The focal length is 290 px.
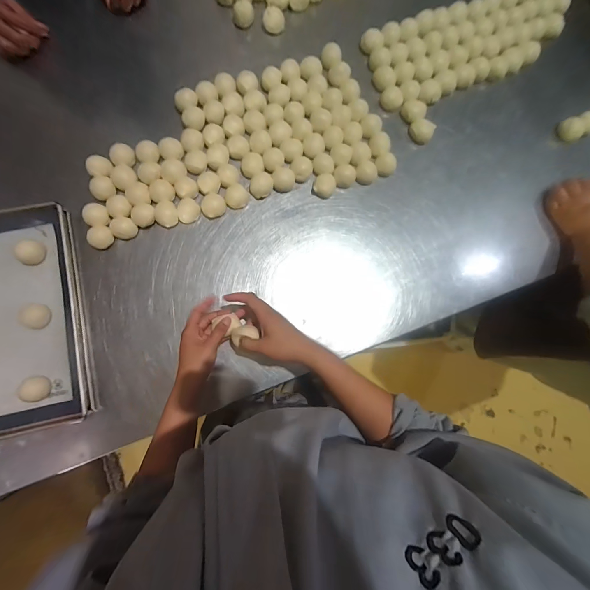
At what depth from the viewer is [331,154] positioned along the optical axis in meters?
0.56

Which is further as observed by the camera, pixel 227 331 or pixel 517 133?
pixel 517 133

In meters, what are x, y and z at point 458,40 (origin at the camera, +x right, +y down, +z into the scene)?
(0.337, -0.523, 0.590)

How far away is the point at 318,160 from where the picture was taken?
0.55 meters

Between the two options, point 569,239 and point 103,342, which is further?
point 569,239

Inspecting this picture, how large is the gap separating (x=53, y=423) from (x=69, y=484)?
0.50 metres

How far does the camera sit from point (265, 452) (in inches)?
9.30

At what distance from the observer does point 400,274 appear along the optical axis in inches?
21.88

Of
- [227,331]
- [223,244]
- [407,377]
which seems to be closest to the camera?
[227,331]

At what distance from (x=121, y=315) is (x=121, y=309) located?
1.1cm

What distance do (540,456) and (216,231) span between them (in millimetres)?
1696

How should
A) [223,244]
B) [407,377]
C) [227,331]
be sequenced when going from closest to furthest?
1. [227,331]
2. [223,244]
3. [407,377]

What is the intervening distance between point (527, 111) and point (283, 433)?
0.76 meters

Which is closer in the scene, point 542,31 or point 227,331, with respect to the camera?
point 227,331

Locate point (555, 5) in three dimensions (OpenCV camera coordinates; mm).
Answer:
(548, -610, 603)

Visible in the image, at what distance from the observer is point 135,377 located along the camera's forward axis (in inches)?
19.88

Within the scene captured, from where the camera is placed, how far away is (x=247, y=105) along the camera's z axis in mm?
553

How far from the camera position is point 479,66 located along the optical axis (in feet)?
1.91

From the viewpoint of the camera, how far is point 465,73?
57.9cm

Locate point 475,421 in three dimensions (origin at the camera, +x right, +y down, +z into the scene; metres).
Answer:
(0.822, 0.576, 1.307)

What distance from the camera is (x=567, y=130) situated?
22.37 inches

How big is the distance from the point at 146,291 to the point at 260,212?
257mm

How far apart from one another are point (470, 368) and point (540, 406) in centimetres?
35.5
